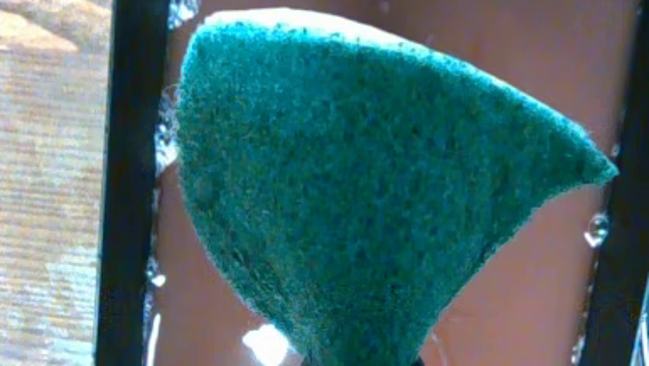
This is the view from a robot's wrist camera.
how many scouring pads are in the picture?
just one
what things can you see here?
there's a green scrubby pad over a dark-rimmed tray with a brownish inside, and a wooden surface on the left.
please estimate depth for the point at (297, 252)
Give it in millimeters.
Around 80 mm.
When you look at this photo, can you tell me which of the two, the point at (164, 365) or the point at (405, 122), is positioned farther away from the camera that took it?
It's the point at (164, 365).
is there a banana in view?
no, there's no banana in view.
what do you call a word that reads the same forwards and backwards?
a palindrome
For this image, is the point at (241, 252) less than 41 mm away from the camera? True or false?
false
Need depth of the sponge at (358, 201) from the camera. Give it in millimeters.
Around 77 mm.
